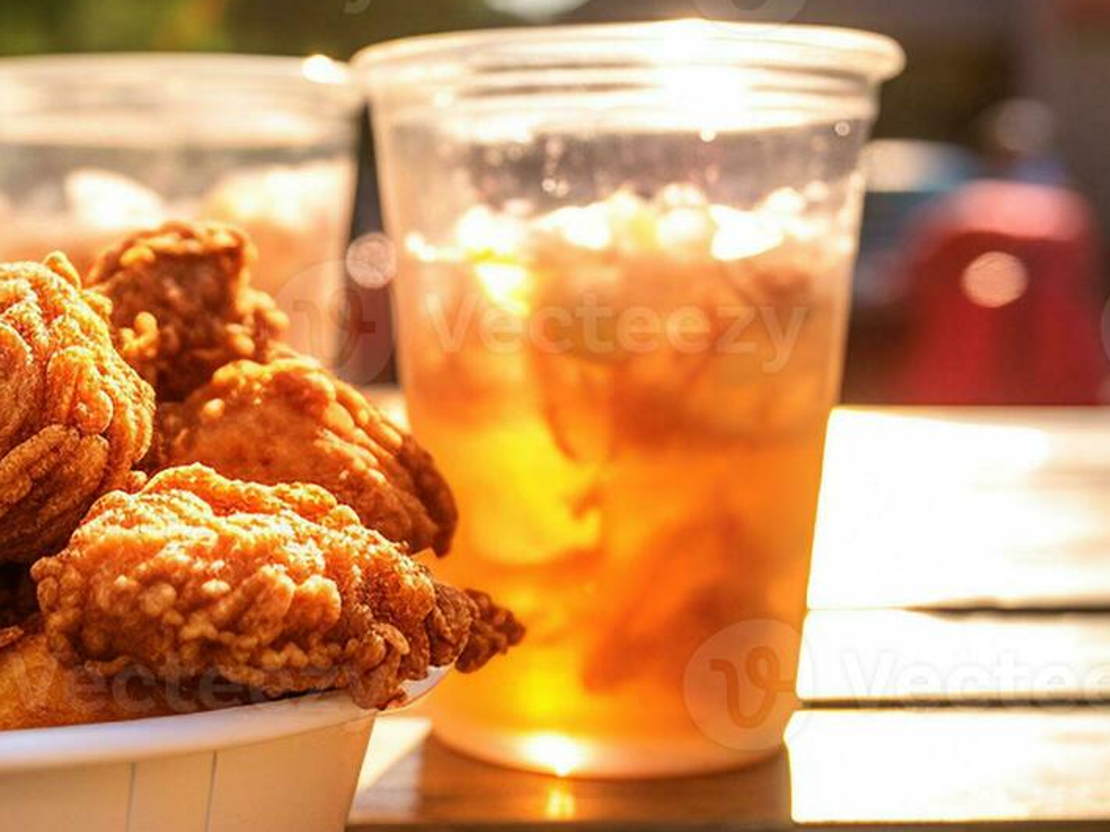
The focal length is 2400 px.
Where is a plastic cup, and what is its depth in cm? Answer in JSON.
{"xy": [628, 363], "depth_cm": 44.4}
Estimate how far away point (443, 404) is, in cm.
46.9
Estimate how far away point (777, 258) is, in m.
0.449
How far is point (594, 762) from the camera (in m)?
0.449
